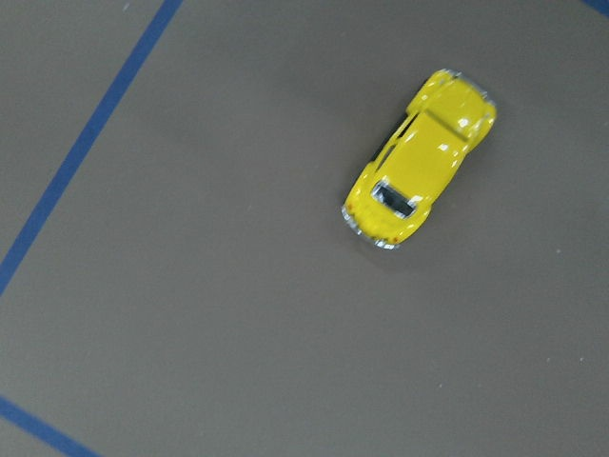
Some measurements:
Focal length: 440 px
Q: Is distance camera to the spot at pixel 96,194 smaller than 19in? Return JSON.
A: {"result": true}
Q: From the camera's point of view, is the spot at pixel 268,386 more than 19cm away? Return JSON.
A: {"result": true}
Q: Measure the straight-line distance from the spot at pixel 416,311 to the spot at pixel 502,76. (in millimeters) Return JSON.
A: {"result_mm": 164}
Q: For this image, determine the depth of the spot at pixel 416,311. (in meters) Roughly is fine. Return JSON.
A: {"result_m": 0.28}
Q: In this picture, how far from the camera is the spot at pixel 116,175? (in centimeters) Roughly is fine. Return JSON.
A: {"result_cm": 28}
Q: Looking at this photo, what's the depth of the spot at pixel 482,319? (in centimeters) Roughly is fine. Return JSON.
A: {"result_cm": 28}
